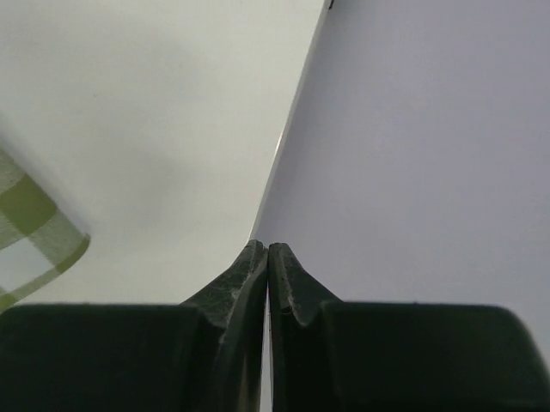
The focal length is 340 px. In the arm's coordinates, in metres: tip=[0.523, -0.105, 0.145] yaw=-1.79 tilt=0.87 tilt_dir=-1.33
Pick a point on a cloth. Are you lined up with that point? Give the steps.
Cloth: pixel (40, 242)
Spot straight below the gripper: (137, 172)
Offset right in the image ~ -0.066 m
Offset up in the image ~ -0.016 m
Image right, in the arm's axes = (cos(yaw), sin(yaw)) = (cos(-1.79), sin(-1.79)) = (-0.217, -0.976)
Image up, in the arm's axes = (-sin(yaw), cos(yaw)) = (0.976, -0.217)
Move = offset right * image right + offset up * image up = -0.066 * (-0.217, -0.976) + (-0.016) * (0.976, -0.217) = (-0.001, 0.068) m
Goal = tip + move = (0.523, -0.105) + (-0.001, 0.068) = (0.522, -0.037) m
Distance to move = sqrt((-0.001)**2 + 0.068**2) = 0.068 m
Lined up (within 0.02 m)? 0.068 >= 0.02, so no
